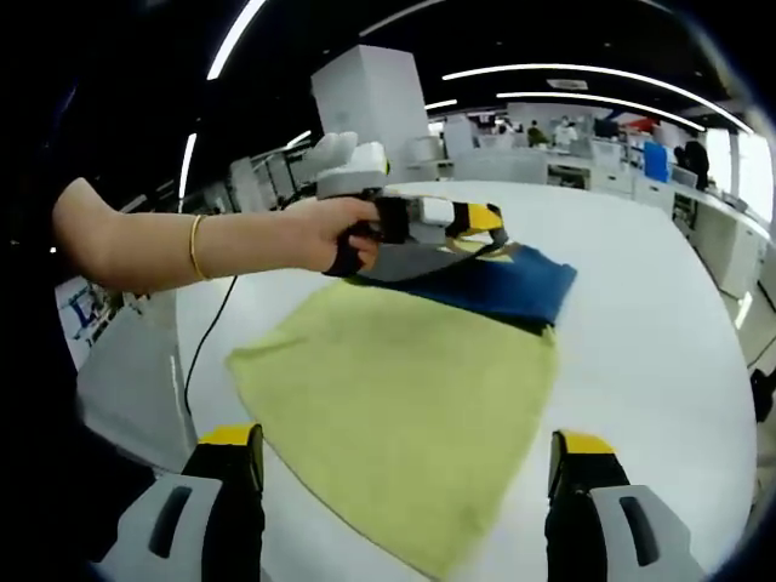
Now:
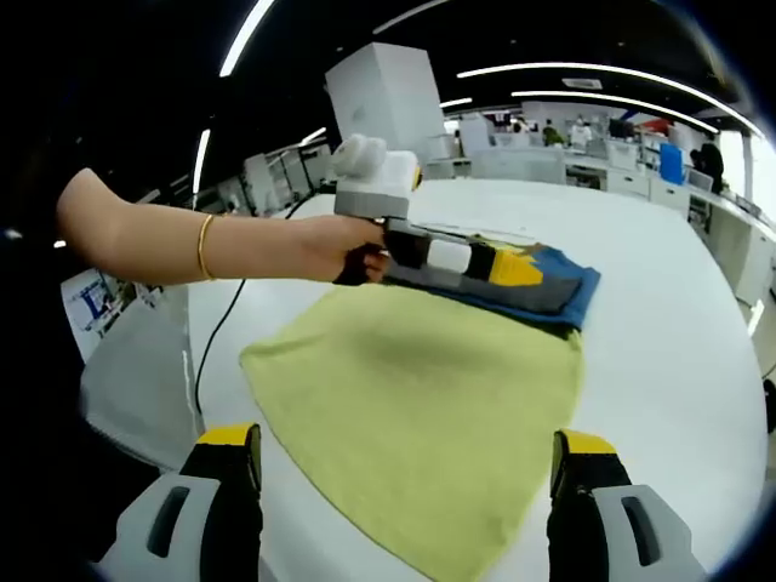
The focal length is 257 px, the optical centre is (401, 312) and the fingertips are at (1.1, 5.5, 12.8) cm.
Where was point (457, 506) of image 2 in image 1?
[435, 498]
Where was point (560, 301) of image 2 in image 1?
[535, 297]
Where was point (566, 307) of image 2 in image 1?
[541, 303]
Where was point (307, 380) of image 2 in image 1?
[292, 380]
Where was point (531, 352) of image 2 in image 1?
[506, 348]
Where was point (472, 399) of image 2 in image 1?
[448, 395]
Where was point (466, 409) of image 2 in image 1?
[443, 404]
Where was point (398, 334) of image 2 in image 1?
[378, 333]
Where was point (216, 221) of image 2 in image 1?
[206, 219]
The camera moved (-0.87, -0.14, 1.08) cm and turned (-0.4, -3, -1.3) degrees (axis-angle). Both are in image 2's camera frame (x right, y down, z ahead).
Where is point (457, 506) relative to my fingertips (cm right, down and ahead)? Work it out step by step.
In image 1: (435, 498)
Lens distortion: too large to triangulate
Estimated depth: about 12.9 cm
Right of the camera: about 3.7 cm
Down from the camera: about 12.6 cm
Offset = (right, down, depth) - fingertips = (3.7, 12.6, 12.9) - (1.1, 5.5, 12.8) = (2.6, 7.1, 0.1) cm
Between the fingers? no
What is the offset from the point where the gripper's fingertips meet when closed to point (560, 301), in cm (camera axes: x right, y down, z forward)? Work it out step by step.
In image 1: (535, 297)
Lens distortion: too large to triangulate
Estimated depth: about 24.8 cm
Right of the camera: about 17.8 cm
Down from the camera: about -1.2 cm
Offset = (right, down, depth) - fingertips = (17.8, -1.2, 24.8) - (1.1, 5.5, 12.8) = (16.7, -6.7, 12.0) cm
Between the fingers? no
